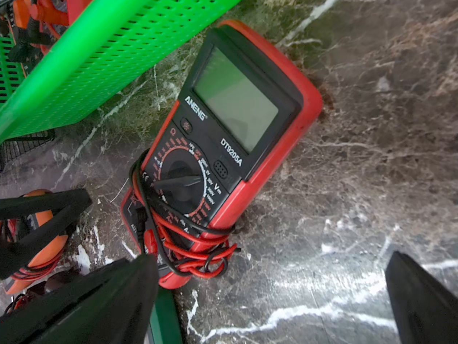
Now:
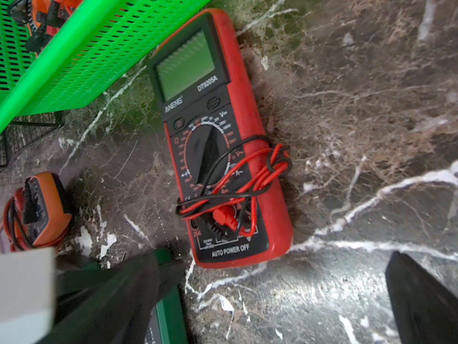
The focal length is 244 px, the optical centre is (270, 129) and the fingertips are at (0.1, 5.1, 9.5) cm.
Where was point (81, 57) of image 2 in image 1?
[69, 84]
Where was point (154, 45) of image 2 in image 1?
[151, 66]
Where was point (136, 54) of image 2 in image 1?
[130, 75]
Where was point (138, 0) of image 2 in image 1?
[129, 30]
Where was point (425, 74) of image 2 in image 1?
out of view
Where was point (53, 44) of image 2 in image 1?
[35, 75]
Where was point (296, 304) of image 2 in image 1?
out of view
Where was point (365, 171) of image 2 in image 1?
[396, 242]
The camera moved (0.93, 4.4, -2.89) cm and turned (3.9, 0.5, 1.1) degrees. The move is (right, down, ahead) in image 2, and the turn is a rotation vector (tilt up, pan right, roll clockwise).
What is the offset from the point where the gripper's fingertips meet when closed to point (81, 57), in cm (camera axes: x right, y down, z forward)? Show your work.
Same point in image 1: (69, 84)
Lens distortion: small
Without the rotation = (69, 84) rotated by (-3.9, -0.5, -1.1) degrees = (67, 105)
Parallax in y = 105 − 57 = 48 px
Pixels from centre = 105 − 129 = -24 px
Depth = (focal length × move down − pixels from centre × move ahead) / parallax = (244 × 4.4 − (-24) × (-2.89)) / 48 = (1073.6 − 69.36) / 48 = 1004.24 / 48 = 20.9 cm
Right of the camera ≈ -16.2 cm
Down from the camera ≈ -5.8 cm
From the fingertips = (right, down, depth) − fingertips = (-16.2, -5.8, 20.9) − (0.1, 5.1, 9.5) = (-16.3, -10.9, 11.4) cm
Would closing now pinch that exact spot? no
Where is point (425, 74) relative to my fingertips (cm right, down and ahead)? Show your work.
Same point in image 1: out of view, so can't triangulate
Depth by eye ≈ 15.3 cm
Right of the camera ≈ 9.8 cm
Down from the camera ≈ -3.2 cm
From the fingertips = (right, down, depth) − fingertips = (9.8, -3.2, 15.3) − (0.1, 5.1, 9.5) = (9.7, -8.3, 5.8) cm
Would closing now pinch that exact spot? no
